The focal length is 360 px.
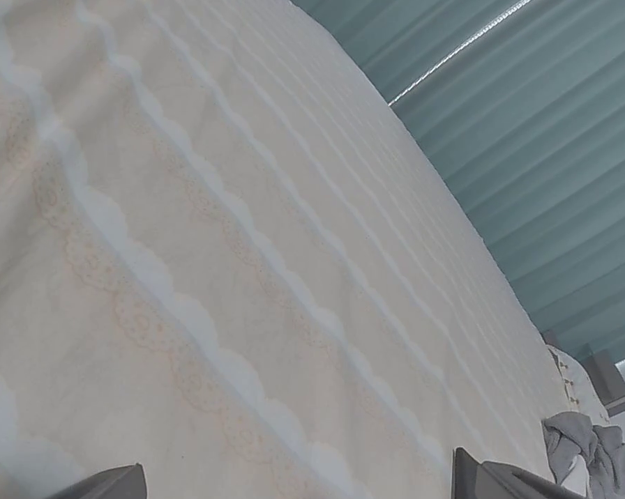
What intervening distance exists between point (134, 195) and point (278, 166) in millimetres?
142

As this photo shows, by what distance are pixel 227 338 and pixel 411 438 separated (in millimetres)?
143

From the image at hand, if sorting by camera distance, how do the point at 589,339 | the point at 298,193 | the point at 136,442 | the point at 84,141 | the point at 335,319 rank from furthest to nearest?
the point at 589,339, the point at 298,193, the point at 335,319, the point at 84,141, the point at 136,442

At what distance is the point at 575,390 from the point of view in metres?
1.068

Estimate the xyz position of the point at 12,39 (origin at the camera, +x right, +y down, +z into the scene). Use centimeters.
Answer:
(-14.3, -10.7, 13.2)

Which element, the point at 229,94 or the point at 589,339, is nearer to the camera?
the point at 229,94

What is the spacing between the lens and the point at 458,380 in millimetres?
321

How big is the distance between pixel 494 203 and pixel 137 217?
164.3 centimetres

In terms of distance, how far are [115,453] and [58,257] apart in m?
0.068

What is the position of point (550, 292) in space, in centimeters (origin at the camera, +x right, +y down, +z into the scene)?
(113.8, 17.9, 154.3)

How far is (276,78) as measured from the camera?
1.313 ft

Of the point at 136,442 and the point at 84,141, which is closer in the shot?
the point at 136,442

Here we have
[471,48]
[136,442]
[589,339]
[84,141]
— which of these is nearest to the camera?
[136,442]

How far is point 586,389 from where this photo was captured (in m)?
1.059

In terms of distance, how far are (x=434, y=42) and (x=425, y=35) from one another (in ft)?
0.152

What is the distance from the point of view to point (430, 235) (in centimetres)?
55.0

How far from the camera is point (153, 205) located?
6.23 inches

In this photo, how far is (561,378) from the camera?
116.1cm

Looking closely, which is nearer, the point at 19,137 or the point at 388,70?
the point at 19,137

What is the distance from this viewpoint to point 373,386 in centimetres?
20.9

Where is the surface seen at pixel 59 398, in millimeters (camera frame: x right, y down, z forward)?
(-72, 40, 84)

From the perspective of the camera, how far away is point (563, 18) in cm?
117.3

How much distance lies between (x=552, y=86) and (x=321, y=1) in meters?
1.054
